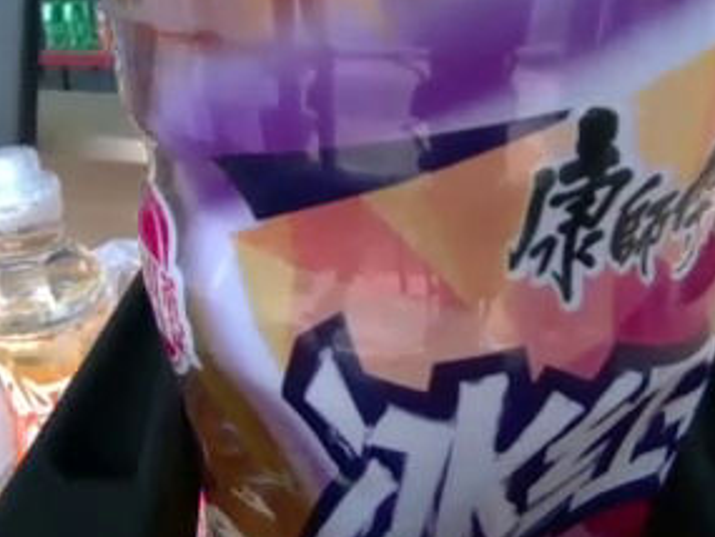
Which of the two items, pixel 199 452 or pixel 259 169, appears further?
pixel 199 452

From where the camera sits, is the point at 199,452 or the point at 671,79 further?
the point at 199,452

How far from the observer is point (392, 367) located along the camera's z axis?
2.75 inches

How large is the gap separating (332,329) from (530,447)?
21mm

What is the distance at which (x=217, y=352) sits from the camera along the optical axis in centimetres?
7.6

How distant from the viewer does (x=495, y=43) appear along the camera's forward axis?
0.058m

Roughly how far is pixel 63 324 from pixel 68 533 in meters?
0.312

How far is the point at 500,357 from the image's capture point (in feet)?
0.228

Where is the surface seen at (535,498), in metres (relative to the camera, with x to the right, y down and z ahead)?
(0.017, 0.021, 0.078)

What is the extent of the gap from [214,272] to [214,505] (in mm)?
33

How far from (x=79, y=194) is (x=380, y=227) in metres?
0.682

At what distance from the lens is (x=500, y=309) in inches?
2.65

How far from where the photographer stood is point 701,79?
6.3cm

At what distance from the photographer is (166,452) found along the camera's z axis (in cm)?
8.5

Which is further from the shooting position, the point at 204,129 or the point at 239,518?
the point at 239,518

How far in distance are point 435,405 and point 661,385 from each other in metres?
0.021

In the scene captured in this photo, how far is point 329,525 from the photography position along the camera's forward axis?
0.262 ft

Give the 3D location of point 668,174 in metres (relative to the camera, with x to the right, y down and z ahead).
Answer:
(0.024, -0.007, 0.066)

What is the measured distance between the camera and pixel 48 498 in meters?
0.078

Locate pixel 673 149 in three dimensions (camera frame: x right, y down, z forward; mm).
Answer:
(24, -9, 65)
